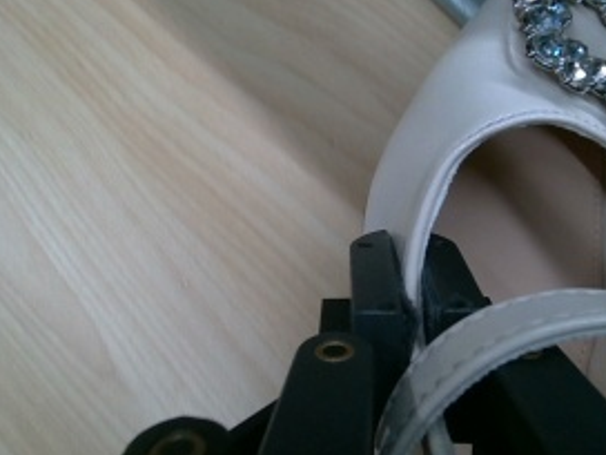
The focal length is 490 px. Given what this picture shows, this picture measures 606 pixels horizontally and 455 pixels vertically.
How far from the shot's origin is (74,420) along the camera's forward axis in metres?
0.170

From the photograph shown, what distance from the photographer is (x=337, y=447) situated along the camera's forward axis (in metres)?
0.053

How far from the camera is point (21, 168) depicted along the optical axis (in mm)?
189

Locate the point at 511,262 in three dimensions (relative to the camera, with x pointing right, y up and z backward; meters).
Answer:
(0.069, -0.011, -0.152)

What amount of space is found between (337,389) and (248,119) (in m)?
0.143

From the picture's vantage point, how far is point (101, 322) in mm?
176

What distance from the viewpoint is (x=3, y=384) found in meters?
0.174

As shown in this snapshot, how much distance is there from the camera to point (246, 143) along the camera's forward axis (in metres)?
0.187

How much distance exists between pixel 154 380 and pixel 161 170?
75mm

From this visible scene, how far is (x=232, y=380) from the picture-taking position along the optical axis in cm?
17.0

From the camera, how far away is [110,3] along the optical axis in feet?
0.660

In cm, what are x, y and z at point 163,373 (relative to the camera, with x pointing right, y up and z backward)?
(-4.7, -5.0, -17.2)

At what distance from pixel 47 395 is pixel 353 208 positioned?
122 mm

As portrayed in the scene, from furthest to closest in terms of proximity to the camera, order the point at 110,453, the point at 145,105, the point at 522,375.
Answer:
the point at 145,105 > the point at 110,453 > the point at 522,375

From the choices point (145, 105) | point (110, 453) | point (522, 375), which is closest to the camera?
point (522, 375)

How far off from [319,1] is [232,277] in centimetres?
11.6

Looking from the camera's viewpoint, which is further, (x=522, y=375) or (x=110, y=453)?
(x=110, y=453)

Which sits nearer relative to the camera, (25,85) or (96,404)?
(96,404)

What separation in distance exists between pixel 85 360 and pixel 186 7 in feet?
0.452

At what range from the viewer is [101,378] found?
0.172 metres

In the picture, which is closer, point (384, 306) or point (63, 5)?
point (384, 306)

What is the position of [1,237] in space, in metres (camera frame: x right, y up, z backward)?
(-0.106, -0.004, -0.184)

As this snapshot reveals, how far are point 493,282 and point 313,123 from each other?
0.089 metres
